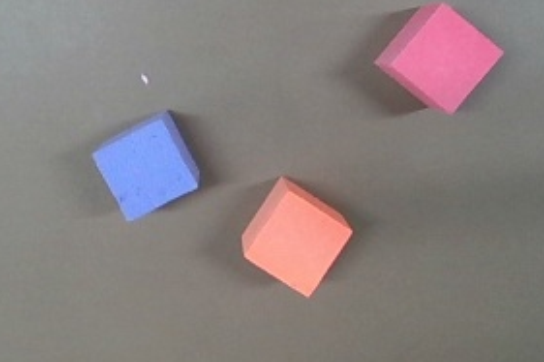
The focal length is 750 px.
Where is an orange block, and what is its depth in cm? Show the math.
Location: (297, 235)
Opposite edges: (258, 213), (331, 261)
Size in pixels = √((331 - 258)² + (261 - 213)²) = 87 px
Physical size ≈ 6.6 cm
Distance = focal length · physical size / size in pixels = 750 · 6.6 / 87 = 56.9 cm
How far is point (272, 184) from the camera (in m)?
0.629
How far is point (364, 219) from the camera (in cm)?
63.0
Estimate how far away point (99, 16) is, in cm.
61.6
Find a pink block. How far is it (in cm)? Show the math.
Location: (438, 57)
Opposite edges: (411, 91), (469, 21)
Size in pixels = √((469 - 411)² + (91 - 21)²) = 91 px
Physical size ≈ 6.6 cm
Distance = focal length · physical size / size in pixels = 750 · 6.6 / 91 = 54.4 cm
